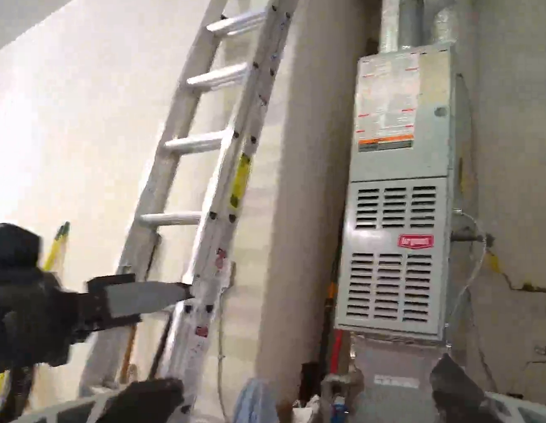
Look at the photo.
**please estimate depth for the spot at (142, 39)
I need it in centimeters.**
Roughly 232.5 cm.

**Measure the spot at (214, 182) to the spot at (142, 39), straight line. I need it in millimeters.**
1426 mm

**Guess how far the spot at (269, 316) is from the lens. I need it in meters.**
It's 1.490 m away.

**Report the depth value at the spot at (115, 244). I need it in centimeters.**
200.7 cm or so.

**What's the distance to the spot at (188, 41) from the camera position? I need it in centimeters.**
208.8 cm.

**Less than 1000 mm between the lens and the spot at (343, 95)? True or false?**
False.

